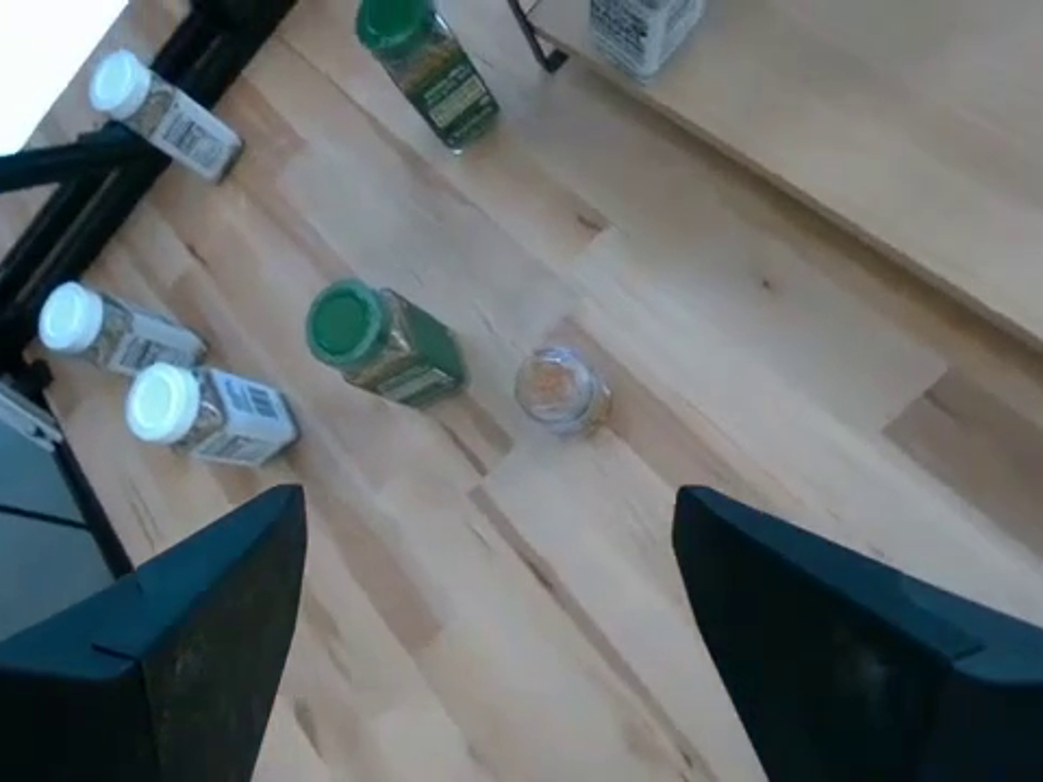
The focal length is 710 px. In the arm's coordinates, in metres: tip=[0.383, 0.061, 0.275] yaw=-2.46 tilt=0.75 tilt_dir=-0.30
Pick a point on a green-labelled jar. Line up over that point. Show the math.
Green-labelled jar: at (379, 337)
Spot straight below the gripper: (706, 551)
Offset right in the picture ≈ -0.130 m
Offset up in the picture ≈ 0.102 m
Picture right, in the arm's axes = (cos(yaw), sin(yaw)) = (cos(-2.46), sin(-2.46)) = (-0.777, -0.630)
Picture up, in the arm's axes = (-sin(yaw), cos(yaw)) = (0.630, -0.777)
Move = offset right · picture right + offset up · picture up = -0.130 · (-0.777, -0.630) + 0.102 · (0.630, -0.777) = (0.165, 0.003) m
Target = tip + move = (0.383, 0.061) + (0.165, 0.003) = (0.548, 0.064) m
Length of the move = √(0.165² + 0.003²) = 0.165 m
Already lined up (within 0.02 m)? 0.165 ≥ 0.02, so no
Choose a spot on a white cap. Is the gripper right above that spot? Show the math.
White cap: at (166, 394)
Spot straight below the gripper: (706, 551)
Offset right in the picture ≈ -0.268 m
Offset up in the picture ≈ 0.087 m
Picture right, in the arm's axes = (cos(yaw), sin(yaw)) = (cos(-2.46), sin(-2.46)) = (-0.777, -0.630)
Picture up, in the arm's axes = (-sin(yaw), cos(yaw)) = (0.630, -0.777)
Move = offset right · picture right + offset up · picture up = -0.268 · (-0.777, -0.630) + 0.087 · (0.630, -0.777) = (0.263, 0.101) m
Target = tip + move = (0.383, 0.061) + (0.263, 0.101) = (0.646, 0.162) m
Length of the move = √(0.263² + 0.101²) = 0.282 m
Lined up (within 0.02 m)? 0.282 ≥ 0.02, so no
